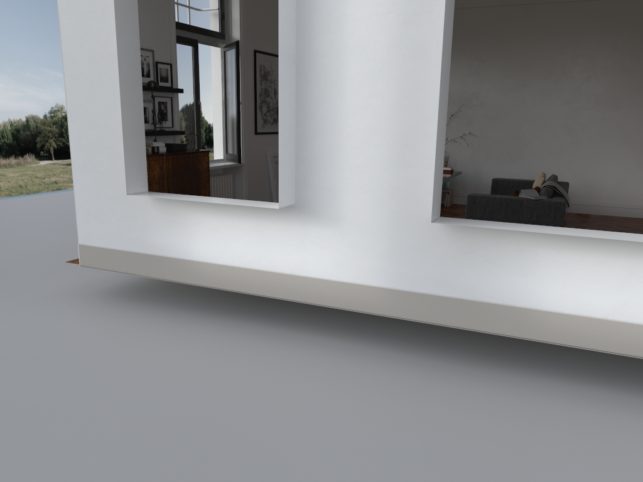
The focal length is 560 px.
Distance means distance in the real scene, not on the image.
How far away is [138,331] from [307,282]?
1743 mm

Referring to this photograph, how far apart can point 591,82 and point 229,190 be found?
21.5 feet

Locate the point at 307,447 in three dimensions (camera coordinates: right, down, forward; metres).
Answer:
(-0.09, 1.22, 3.50)

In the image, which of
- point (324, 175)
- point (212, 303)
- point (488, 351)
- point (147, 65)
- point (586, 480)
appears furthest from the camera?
point (147, 65)

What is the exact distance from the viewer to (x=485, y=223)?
4138mm

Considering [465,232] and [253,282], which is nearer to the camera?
[465,232]

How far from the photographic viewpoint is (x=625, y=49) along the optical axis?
31.0 feet

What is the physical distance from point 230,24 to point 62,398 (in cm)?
639

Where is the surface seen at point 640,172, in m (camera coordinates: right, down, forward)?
(5.56, -1.41, 9.72)

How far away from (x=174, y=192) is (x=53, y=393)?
2869 millimetres

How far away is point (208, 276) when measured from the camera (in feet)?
17.8

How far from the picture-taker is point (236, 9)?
8393mm

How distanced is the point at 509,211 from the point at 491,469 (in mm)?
4690

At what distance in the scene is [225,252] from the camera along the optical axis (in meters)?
5.30

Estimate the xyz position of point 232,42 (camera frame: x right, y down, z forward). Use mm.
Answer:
(-1362, -3233, 8534)

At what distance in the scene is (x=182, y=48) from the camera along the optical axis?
7708mm

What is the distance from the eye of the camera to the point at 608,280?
3.98 metres

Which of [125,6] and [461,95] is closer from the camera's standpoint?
[125,6]

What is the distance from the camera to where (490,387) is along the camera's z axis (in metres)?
4.34

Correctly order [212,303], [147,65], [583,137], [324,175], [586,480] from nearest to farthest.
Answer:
[586,480] < [324,175] < [212,303] < [147,65] < [583,137]

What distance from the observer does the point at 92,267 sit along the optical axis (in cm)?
607

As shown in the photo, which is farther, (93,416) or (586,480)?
(93,416)

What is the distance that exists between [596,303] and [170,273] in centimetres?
387
